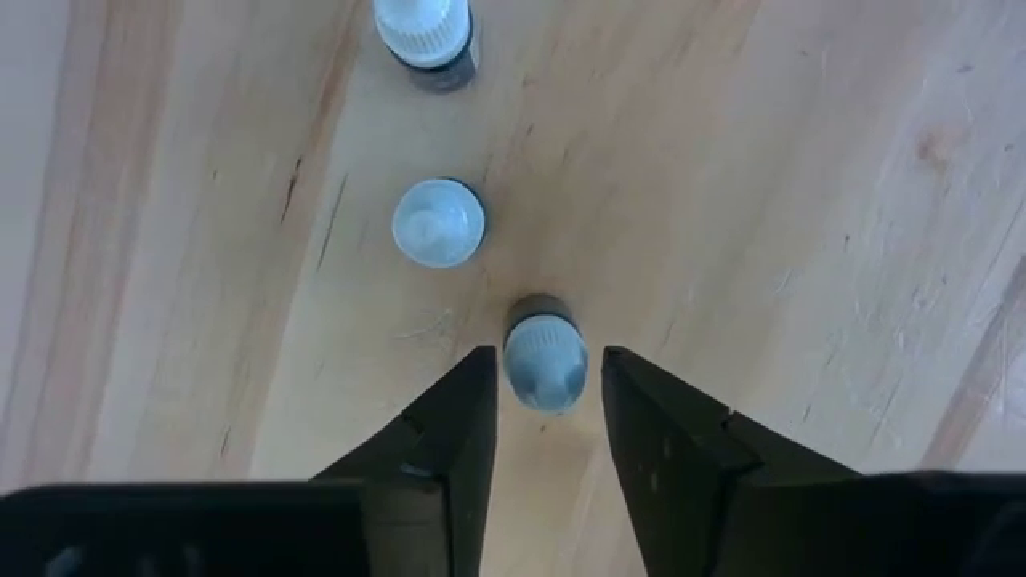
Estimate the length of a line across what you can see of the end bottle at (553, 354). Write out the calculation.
Actual span ≈ 1.7 cm
Edges: (504, 354), (585, 354)
Span in the image = 585 − 504 = 81 px
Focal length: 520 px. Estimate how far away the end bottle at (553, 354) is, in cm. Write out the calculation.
Distance = focal length × actual span / span in the image = 520 × 1.7 / 81 = 10.9 cm
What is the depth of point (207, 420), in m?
0.144
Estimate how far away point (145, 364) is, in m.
0.142
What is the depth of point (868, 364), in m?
0.137
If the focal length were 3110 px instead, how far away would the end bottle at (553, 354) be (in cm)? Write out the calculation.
Distance = focal length × actual span / span in the image = 3110 × 1.7 / 81 = 65.3 cm
